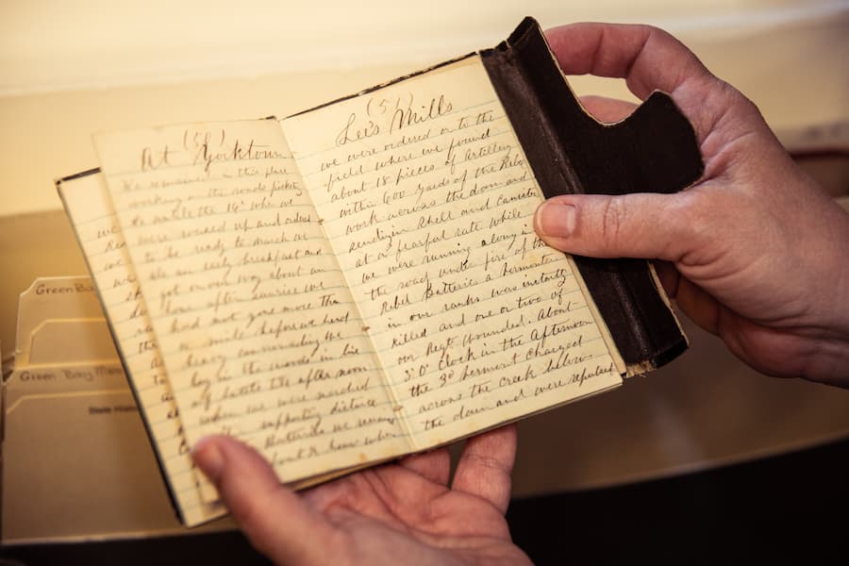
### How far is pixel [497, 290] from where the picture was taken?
Maybe 11.8 inches.

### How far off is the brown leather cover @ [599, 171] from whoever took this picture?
Depth: 12.2 inches.

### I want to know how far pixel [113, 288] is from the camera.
The depth is 10.8 inches.

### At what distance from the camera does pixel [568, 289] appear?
Roughly 12.0 inches.

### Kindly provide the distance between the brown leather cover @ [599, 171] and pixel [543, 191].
0.9 inches or so.

